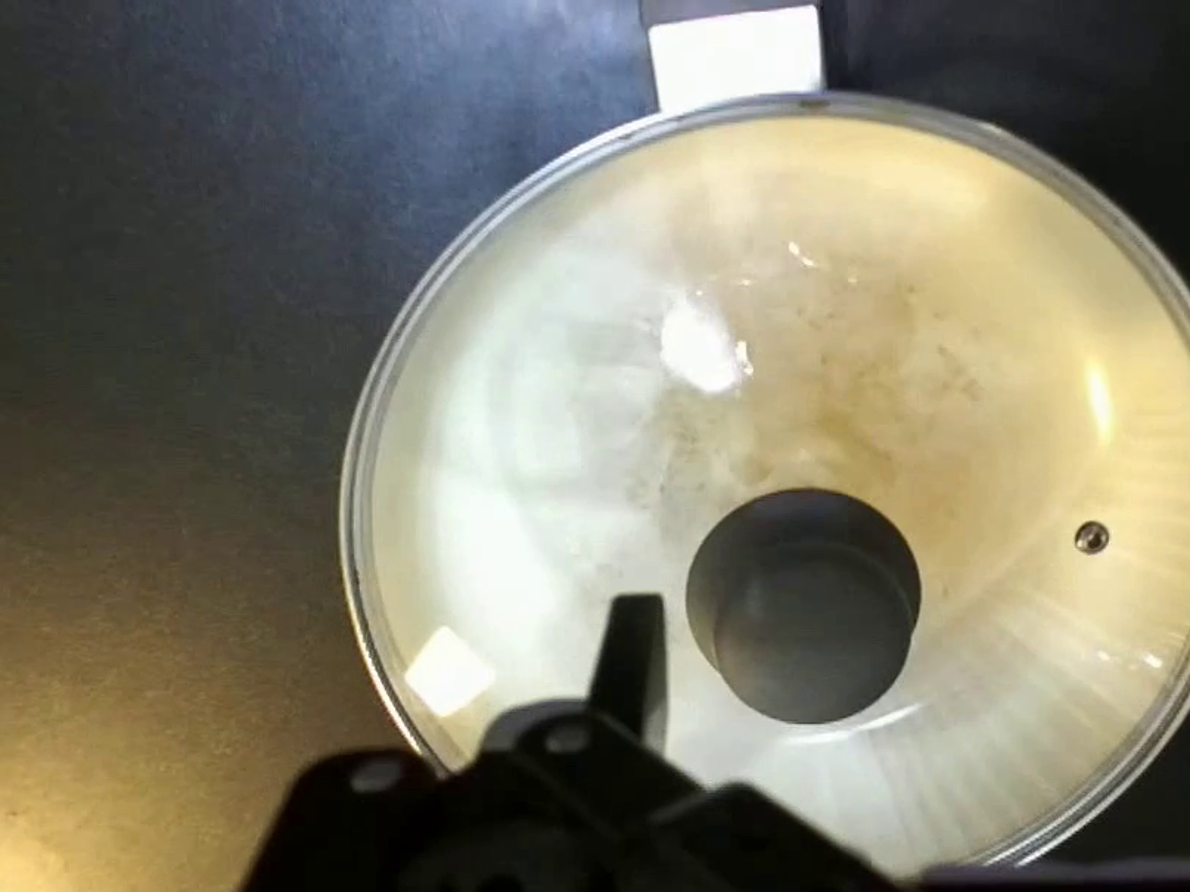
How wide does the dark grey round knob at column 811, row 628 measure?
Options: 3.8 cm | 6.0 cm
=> 6.0 cm
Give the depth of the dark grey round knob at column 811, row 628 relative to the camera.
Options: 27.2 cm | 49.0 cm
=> 27.2 cm
